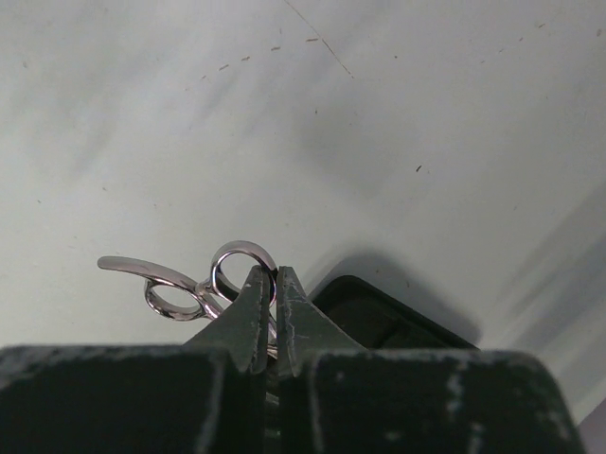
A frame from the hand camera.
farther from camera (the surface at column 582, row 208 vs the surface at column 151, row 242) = The surface at column 582, row 208.
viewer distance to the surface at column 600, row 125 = 33.3 centimetres.
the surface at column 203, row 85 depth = 18.5 centimetres.
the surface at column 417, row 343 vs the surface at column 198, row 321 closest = The surface at column 198, row 321.
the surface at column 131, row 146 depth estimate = 18.2 centimetres.
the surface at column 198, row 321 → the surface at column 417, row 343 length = 18.5 centimetres.
